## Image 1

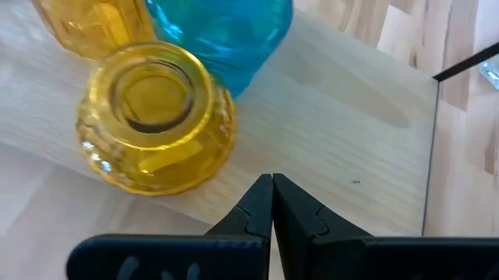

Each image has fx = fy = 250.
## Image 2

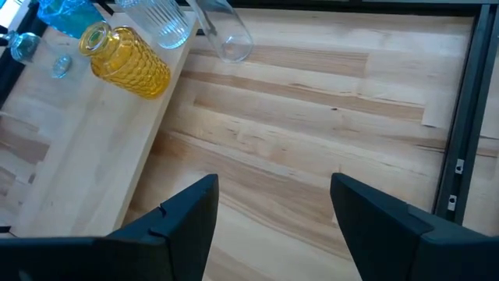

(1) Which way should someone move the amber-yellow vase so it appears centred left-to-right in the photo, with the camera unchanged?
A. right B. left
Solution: A. right
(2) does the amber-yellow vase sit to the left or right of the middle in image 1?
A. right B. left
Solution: B. left
